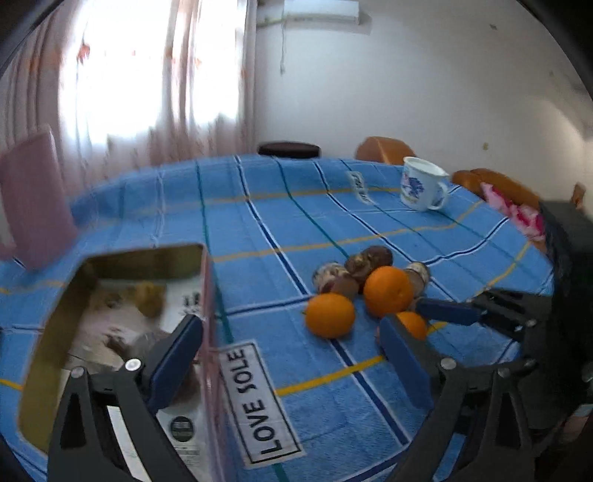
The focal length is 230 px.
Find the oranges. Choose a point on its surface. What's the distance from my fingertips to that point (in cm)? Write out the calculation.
Where the fingertips would meet: at (289, 312), depth ≈ 13.1 cm
Oranges: at (330, 315), depth ≈ 16.0 cm
Forward = object depth − fingertip depth = 16.0 − 13.1 = 2.9 cm
Right of the fingertips ≈ 3.0 cm
Down from the fingertips ≈ 1.1 cm
Straight-line distance = √(forward² + right² + down²) = √(2.9² + 3.0² + 1.1²) = 4.3 cm
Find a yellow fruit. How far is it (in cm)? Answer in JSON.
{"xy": [148, 297], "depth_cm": 17.0}
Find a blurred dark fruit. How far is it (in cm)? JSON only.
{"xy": [118, 343], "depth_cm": 14.2}
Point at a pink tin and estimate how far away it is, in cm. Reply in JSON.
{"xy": [205, 297], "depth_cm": 15.2}
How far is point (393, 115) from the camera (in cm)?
192.9
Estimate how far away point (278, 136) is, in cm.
231.2
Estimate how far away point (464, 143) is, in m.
1.85
